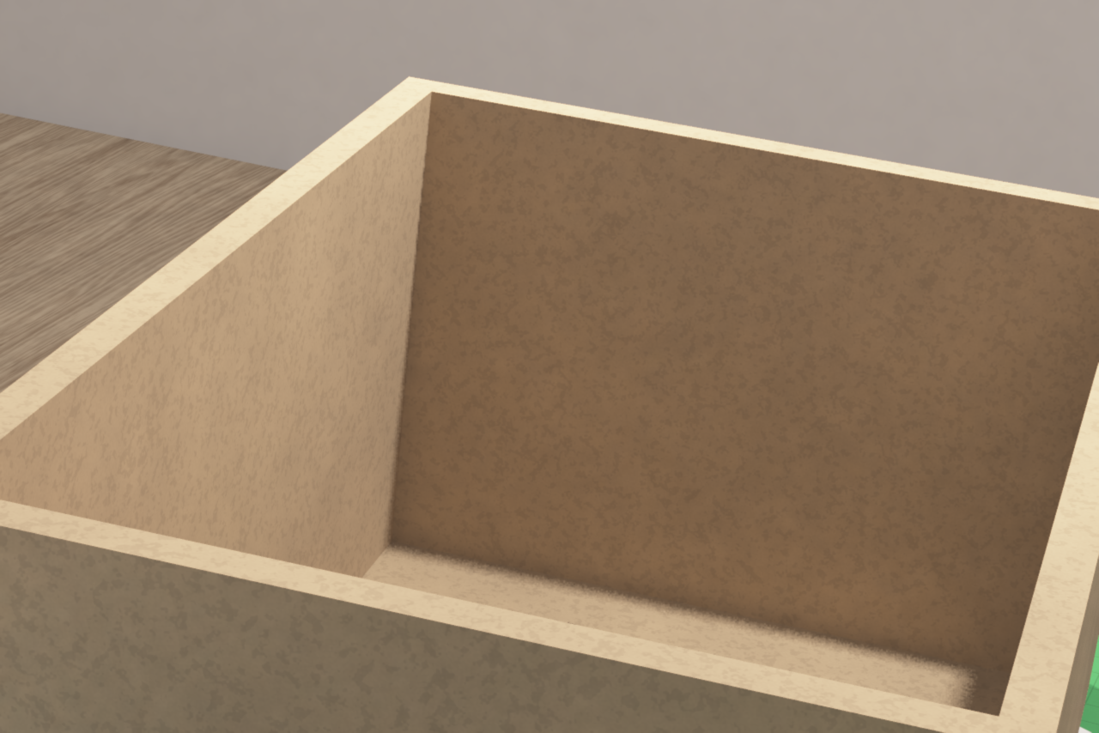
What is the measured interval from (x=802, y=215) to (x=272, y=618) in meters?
0.371

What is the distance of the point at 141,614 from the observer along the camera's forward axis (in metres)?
0.615

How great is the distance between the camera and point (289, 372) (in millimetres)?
863

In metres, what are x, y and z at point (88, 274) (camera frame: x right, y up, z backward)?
(-0.607, 0.121, -3.753)

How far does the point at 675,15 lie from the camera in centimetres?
396.9

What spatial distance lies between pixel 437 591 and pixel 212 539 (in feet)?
0.569

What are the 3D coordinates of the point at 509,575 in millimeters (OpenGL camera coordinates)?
(-14, -73, -1000)

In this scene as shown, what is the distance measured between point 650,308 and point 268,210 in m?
0.178

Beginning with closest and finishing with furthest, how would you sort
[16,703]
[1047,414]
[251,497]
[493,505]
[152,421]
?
[16,703], [152,421], [251,497], [1047,414], [493,505]

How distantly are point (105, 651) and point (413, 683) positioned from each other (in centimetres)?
7.1

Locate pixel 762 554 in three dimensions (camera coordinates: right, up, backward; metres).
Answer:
(0.073, -0.064, -0.979)

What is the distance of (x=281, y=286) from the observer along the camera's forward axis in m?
0.839

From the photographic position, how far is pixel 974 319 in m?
0.930

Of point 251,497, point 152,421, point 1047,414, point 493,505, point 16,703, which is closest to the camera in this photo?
point 16,703

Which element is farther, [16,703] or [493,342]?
[493,342]

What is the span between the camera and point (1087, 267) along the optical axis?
0.914m

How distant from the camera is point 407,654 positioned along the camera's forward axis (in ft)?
1.972

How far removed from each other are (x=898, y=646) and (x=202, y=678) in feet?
1.346

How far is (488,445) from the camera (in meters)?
0.993

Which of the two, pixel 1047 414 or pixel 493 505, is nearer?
pixel 1047 414

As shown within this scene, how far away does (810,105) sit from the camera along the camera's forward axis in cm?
395.1

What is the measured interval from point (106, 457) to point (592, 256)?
27.1cm

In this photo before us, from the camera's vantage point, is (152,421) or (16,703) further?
(152,421)
